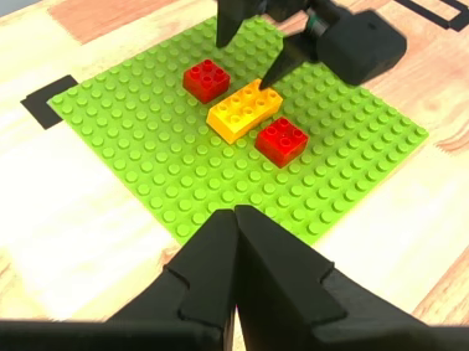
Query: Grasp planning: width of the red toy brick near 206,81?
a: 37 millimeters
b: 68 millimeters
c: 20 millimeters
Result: a
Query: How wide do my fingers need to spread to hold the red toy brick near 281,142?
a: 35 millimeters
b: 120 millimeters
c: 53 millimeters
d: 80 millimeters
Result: a
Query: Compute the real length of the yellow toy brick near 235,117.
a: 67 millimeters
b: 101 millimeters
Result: a
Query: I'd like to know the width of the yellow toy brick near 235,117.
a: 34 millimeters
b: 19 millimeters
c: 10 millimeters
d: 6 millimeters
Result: a
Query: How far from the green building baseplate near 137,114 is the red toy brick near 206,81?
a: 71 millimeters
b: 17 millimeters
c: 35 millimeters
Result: a
